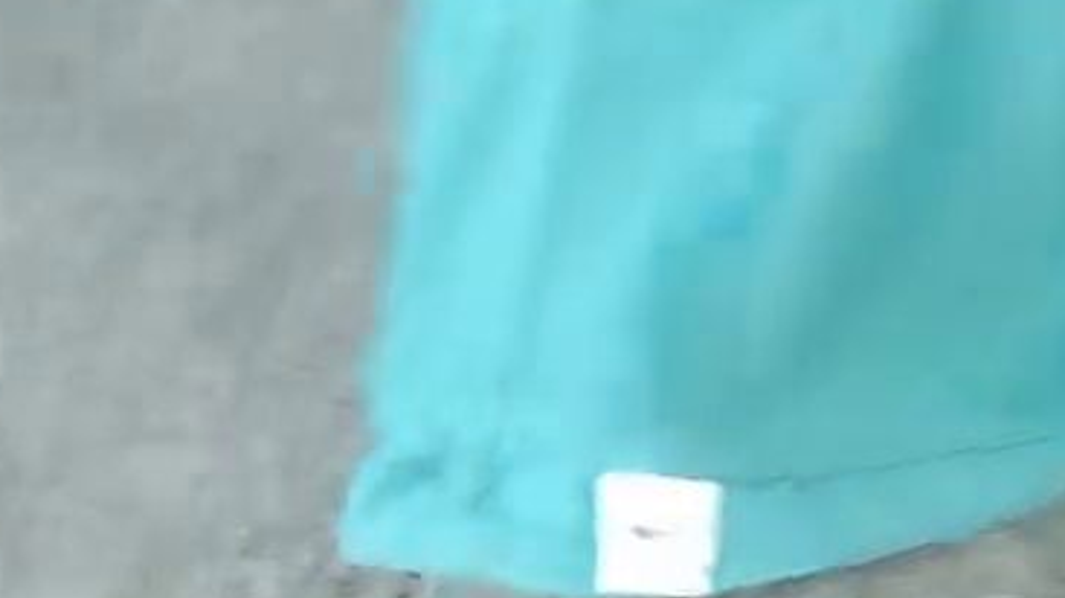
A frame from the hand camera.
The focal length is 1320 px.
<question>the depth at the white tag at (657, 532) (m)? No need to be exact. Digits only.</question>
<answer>0.19</answer>
